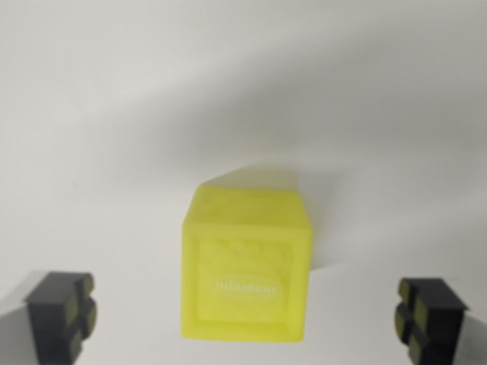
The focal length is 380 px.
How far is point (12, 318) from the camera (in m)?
0.084
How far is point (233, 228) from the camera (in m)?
0.158
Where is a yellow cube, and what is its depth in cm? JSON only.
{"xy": [247, 237], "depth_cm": 15.9}
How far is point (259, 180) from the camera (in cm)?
20.6
